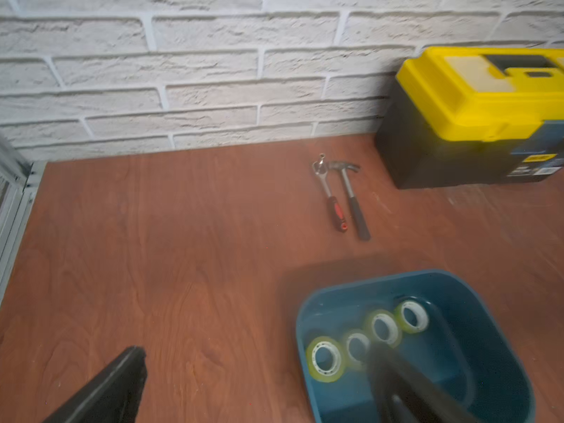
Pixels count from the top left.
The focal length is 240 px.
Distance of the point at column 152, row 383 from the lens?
roughly 27.5 cm
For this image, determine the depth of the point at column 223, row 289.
roughly 34.8 cm
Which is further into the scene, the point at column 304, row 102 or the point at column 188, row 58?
the point at column 304, row 102
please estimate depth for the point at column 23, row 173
roughly 41.9 cm
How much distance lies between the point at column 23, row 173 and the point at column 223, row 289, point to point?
roughly 46.3 cm
